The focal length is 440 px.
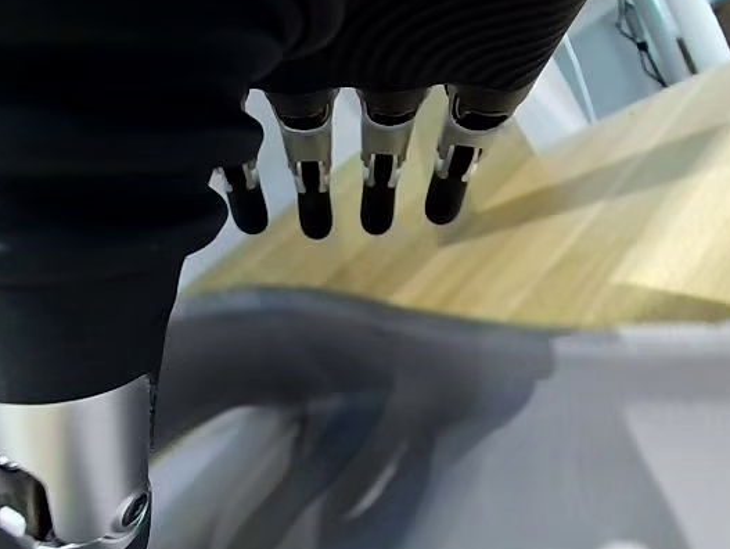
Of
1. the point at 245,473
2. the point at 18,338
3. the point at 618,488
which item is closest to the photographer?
the point at 18,338

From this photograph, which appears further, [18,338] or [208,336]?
[208,336]

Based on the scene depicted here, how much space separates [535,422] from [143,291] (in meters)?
0.12

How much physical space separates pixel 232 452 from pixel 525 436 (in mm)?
103

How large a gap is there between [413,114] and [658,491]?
0.402ft

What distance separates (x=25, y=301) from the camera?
0.05m

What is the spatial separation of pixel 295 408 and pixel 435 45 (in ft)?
0.44

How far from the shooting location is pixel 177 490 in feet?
0.48

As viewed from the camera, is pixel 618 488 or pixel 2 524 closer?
pixel 2 524

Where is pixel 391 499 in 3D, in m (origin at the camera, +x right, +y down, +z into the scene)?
(0.008, 0.070, 0.132)

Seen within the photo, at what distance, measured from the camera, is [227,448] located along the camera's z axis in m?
0.16

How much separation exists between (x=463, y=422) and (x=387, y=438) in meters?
0.03

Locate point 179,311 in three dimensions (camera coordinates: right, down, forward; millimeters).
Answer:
(-64, 13, 148)

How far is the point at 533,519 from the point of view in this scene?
11.2cm

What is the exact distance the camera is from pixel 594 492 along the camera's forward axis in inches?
4.40

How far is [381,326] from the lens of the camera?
16.3 cm

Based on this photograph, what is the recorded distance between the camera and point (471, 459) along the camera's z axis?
13.4 centimetres

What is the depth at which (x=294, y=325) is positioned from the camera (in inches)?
6.28

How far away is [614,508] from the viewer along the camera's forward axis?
4.20 inches

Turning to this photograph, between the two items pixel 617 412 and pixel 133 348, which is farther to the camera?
pixel 617 412

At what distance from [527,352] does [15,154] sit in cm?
14.8

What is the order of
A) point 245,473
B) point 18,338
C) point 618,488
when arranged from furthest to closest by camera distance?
point 245,473 > point 618,488 > point 18,338

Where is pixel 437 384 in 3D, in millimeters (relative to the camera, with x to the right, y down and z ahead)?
(26, 40, 157)
